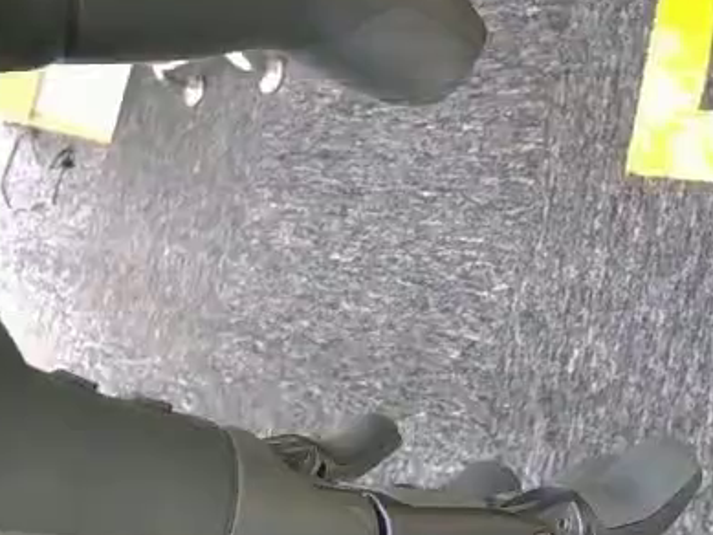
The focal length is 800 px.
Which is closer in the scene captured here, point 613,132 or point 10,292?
point 613,132

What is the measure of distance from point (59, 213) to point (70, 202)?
44 mm

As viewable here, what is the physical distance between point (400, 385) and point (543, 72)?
1.197ft

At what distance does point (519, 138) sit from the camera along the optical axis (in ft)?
2.61

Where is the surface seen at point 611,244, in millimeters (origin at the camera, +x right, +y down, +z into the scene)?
(231, -21, 694)

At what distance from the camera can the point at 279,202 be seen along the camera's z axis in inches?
42.64

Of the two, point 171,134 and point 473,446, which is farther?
point 171,134

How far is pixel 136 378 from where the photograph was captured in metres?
1.28

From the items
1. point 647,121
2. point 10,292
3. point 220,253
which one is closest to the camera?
point 647,121

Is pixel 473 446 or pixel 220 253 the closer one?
pixel 473 446

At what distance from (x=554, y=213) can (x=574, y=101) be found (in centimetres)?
11.2

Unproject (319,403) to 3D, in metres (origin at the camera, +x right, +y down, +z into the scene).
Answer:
(-0.039, 0.162, 0.961)

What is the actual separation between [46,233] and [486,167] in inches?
42.26

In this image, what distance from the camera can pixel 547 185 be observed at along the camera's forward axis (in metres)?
0.76

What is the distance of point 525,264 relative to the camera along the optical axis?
30.16 inches

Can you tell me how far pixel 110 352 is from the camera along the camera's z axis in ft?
4.46

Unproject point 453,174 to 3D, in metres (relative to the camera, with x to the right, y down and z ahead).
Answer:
(0.108, -0.101, 0.857)

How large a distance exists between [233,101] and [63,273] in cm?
55.0

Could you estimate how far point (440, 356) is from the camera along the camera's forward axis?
831 mm

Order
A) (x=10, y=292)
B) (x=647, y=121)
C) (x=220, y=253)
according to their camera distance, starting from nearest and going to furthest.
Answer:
(x=647, y=121) < (x=220, y=253) < (x=10, y=292)

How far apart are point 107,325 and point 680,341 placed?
1.01m

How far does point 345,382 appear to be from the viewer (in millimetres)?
935

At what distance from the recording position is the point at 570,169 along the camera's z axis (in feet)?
2.44
